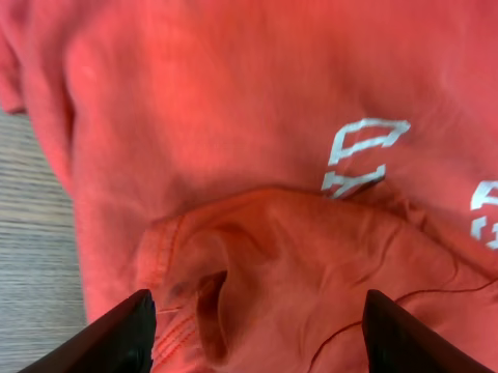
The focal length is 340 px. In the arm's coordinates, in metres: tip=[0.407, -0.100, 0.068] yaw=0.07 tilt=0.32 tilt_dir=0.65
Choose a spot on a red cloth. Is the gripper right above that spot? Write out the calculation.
Red cloth: at (269, 260)
Going straight down, the gripper lands at: (222, 221)
Offset right in the image ≈ 0.022 m
Offset up in the image ≈ -0.019 m
Image right, in the arm's axes = (cos(yaw), sin(yaw)) = (cos(0.07), sin(0.07)) = (0.998, 0.070)
Image up, in the arm's axes = (-sin(yaw), cos(yaw)) = (-0.070, 0.998)
Move = offset right * image right + offset up * image up = 0.022 * (0.998, 0.070) + (-0.019) * (-0.070, 0.998) = (0.023, -0.017) m
Target = tip + move = (0.407, -0.100) + (0.023, -0.017) = (0.430, -0.117) m
Length of the move = sqrt(0.023^2 + (-0.017)^2) = 0.029 m
Lined up (within 0.02 m)? 0.029 >= 0.02, so no
